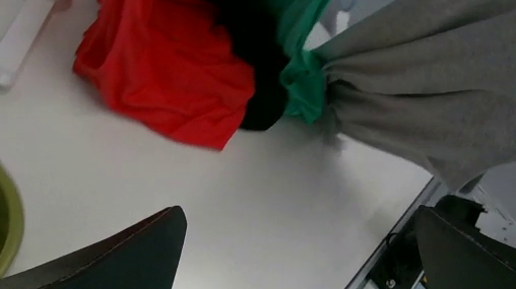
### Robot, how far are your fingertips from the cloth near column 444, row 80 in centimeters? Use a full sentence.
The cloth near column 444, row 80 is located 38.8 cm from the end effector's fingertips.

